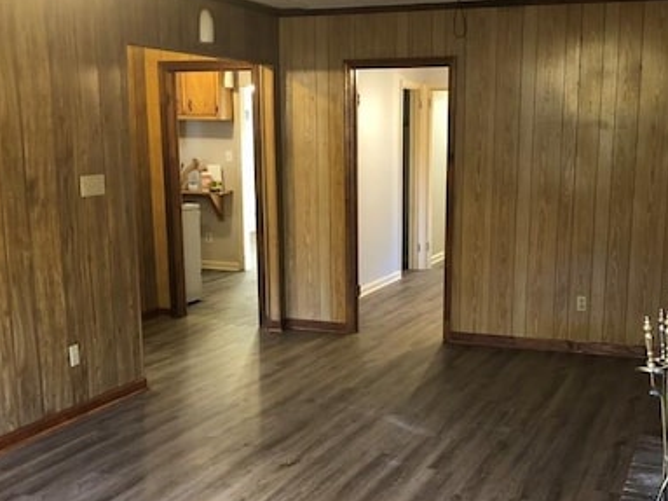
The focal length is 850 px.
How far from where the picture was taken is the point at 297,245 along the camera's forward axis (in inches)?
262

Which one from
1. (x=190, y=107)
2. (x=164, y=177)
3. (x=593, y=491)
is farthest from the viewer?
(x=190, y=107)

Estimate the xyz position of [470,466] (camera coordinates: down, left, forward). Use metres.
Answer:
(1.00, -0.63, 3.85)

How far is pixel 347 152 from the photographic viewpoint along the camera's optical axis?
6381 millimetres

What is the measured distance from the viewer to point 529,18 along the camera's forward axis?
18.9ft

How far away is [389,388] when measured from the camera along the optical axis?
511cm

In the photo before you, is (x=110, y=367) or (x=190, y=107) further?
(x=190, y=107)

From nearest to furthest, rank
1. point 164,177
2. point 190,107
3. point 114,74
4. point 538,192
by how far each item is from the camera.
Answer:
1. point 114,74
2. point 538,192
3. point 164,177
4. point 190,107

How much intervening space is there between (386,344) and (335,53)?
216 centimetres

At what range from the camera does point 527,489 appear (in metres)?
3.58

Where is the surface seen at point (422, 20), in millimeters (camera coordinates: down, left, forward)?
(-1601, -624, 6061)

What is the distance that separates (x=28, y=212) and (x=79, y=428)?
1.14 m

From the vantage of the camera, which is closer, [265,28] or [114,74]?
[114,74]

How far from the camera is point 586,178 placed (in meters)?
5.76

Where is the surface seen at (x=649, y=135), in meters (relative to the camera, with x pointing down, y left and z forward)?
(-0.75, -2.07, 5.58)

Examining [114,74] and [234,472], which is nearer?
[234,472]

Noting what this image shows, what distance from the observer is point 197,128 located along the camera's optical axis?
31.4 ft

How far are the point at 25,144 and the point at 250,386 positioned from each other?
193 cm

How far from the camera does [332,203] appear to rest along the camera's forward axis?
6481 millimetres

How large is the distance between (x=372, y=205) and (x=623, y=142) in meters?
3.03

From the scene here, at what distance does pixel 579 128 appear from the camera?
5.74 metres

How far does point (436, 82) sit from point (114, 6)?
18.1 ft

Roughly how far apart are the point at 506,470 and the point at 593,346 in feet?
7.69
